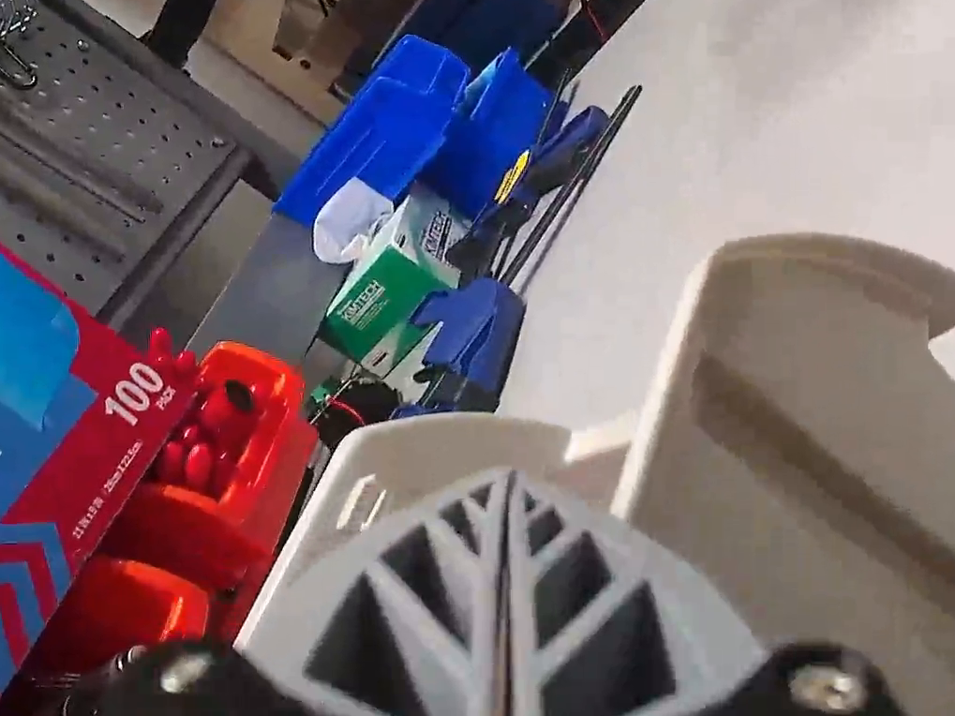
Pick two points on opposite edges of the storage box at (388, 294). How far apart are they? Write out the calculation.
Actual span ≈ 15.5 cm
Edge pixels: (347, 354), (450, 208)
Span in the image = √((450 − 347)² + (354 − 208)²) = 179 px
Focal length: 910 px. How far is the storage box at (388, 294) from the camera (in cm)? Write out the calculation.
Distance from the camera = focal length × actual span ÷ span in the image = 910 × 15.5 ÷ 179 = 78.8 cm
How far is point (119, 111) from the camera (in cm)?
80.3
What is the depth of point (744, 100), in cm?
50.9
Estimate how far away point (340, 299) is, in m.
0.755
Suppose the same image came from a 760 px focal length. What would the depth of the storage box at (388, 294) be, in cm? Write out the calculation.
Distance from the camera = focal length × actual span ÷ span in the image = 760 × 15.5 ÷ 179 = 65.8 cm
